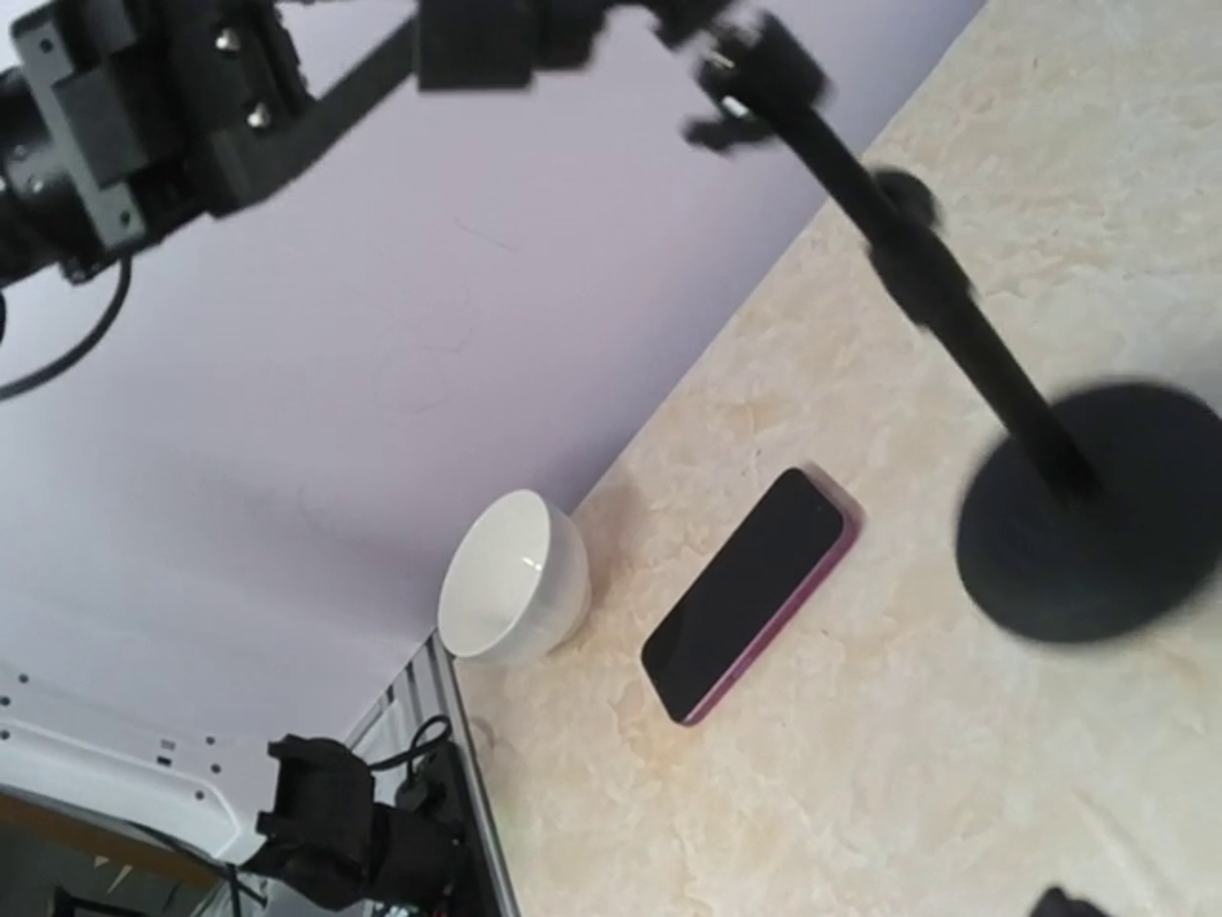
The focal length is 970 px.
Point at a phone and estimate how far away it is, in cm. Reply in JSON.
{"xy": [799, 530], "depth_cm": 51.2}
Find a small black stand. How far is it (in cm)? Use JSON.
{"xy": [1093, 511], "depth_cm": 33.3}
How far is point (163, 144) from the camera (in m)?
0.214
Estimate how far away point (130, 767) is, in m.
0.474
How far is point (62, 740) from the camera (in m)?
0.458
